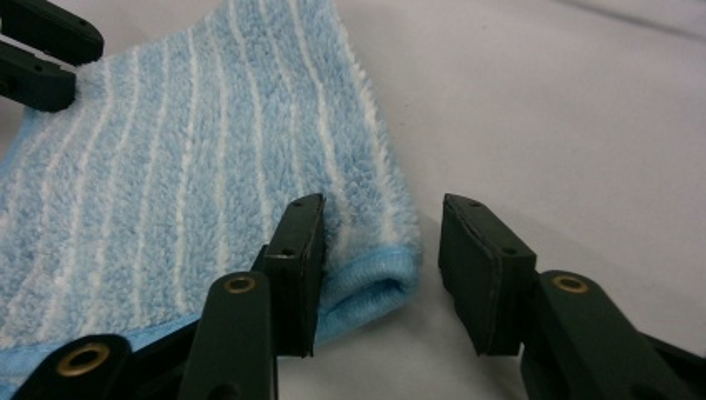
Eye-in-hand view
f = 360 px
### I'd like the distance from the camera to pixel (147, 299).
3.7 in.

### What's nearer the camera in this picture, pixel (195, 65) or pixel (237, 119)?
Pixel (237, 119).

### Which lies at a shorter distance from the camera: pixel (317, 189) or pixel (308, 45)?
Pixel (317, 189).

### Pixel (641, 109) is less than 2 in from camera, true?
No.

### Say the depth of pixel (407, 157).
5.2 in.

